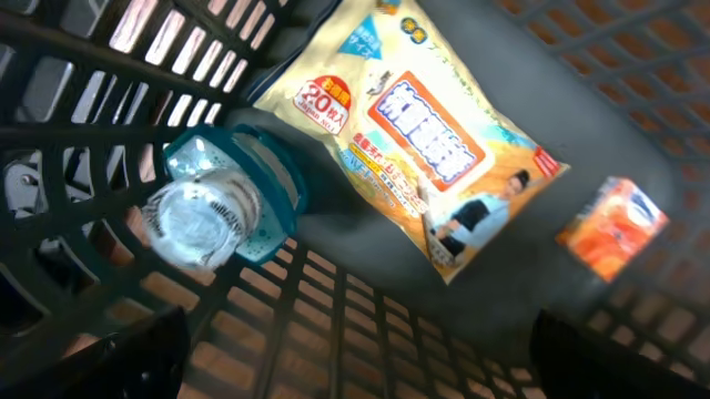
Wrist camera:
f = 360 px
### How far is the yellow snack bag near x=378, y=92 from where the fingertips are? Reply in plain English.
Right now, the yellow snack bag near x=378, y=92 is 7.6 inches from the gripper tips.

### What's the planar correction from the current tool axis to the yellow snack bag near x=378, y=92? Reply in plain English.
Aligning the claw with the yellow snack bag near x=378, y=92 in the tool frame takes 0.6 inches right and 1.1 inches up.

